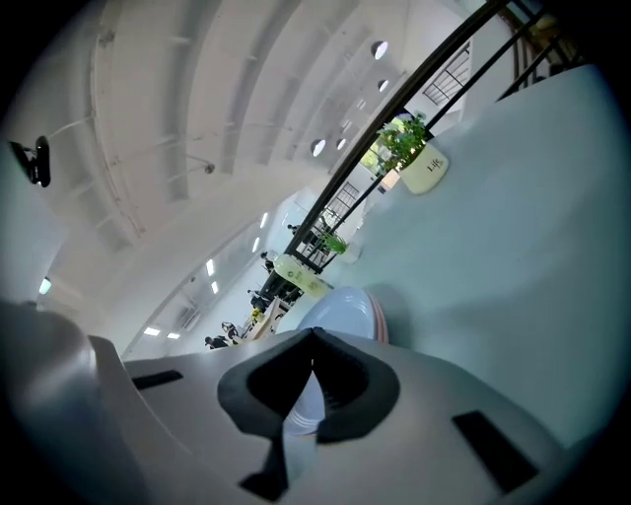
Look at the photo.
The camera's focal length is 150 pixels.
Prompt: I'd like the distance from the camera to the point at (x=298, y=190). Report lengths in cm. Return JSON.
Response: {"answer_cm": 490.6}

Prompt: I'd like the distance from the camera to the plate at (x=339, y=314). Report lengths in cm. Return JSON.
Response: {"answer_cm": 26.7}

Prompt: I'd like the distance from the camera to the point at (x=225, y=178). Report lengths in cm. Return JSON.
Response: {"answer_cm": 337.2}

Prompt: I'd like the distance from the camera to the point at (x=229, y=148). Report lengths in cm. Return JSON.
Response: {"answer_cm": 281.2}

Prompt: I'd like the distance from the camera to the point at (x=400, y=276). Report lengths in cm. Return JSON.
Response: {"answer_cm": 22.9}

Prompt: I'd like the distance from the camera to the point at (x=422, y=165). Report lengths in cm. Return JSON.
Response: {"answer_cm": 26.4}

